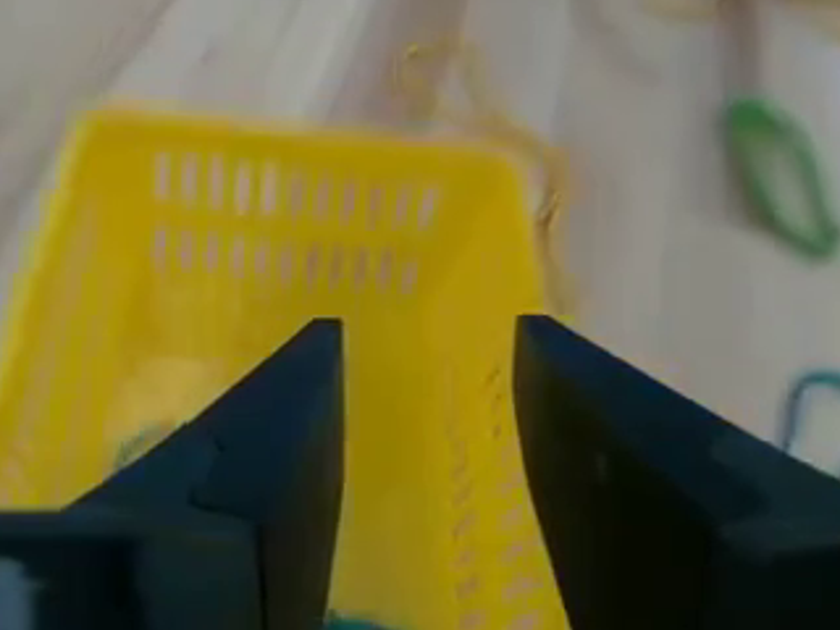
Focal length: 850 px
Query: need to line the fingers up with the yellow bin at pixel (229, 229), which way, left or right? Reply in plain English.
Result: Left, no doubt.
Query: fingertips to the yellow bin, forward component along the gripper's axis only? Reply in plain English.
Result: About 4.9 inches.
